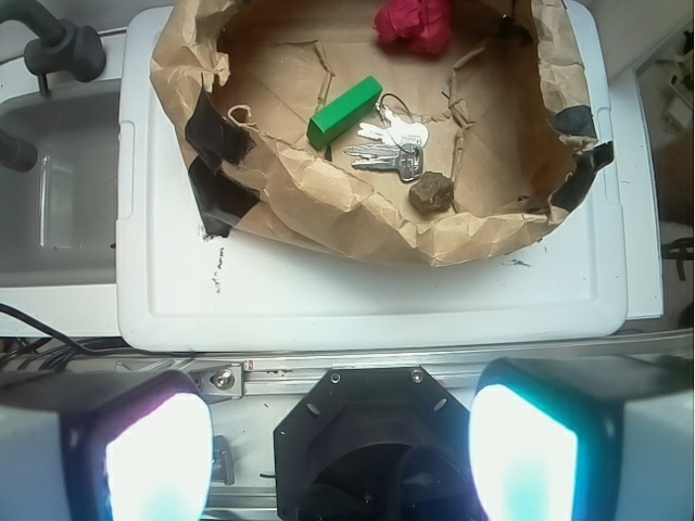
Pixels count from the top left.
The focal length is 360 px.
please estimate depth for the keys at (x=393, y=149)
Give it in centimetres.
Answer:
30 cm
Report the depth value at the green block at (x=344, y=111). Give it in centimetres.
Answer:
28 cm
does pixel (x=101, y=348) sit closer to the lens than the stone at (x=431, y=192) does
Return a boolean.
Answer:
false
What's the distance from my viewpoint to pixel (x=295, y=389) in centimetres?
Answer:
30 cm
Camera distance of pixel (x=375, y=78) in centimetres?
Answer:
30 cm
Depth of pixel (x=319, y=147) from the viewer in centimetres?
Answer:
30 cm
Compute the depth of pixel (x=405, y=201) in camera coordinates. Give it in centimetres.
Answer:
29 cm
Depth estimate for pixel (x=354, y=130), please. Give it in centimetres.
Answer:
30 cm
